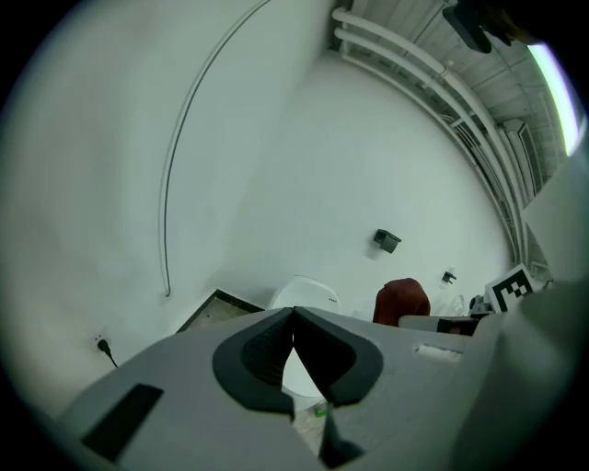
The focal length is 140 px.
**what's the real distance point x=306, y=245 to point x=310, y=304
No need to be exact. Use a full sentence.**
Taking depth into account, point x=306, y=245 and point x=310, y=304 are 43cm apart.

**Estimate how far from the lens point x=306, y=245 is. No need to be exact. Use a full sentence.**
From the viewpoint of this photo, point x=306, y=245 is 102cm away.

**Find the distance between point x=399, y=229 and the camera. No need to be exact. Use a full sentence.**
The estimated depth of point x=399, y=229 from the camera is 99cm.

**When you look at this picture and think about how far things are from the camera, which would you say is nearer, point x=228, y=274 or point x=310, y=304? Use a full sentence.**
Of point x=228, y=274 and point x=310, y=304, the shallower in depth is point x=310, y=304.

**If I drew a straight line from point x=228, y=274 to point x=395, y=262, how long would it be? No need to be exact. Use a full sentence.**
Point x=395, y=262 lies at a distance from point x=228, y=274 of about 140cm.

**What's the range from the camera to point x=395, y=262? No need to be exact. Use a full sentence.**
The image puts point x=395, y=262 at a depth of 103cm.

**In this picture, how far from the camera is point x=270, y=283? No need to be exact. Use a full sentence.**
Point x=270, y=283 appears at a camera distance of 106cm.

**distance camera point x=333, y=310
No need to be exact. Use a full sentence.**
Looking through the camera, point x=333, y=310 is about 73cm away.

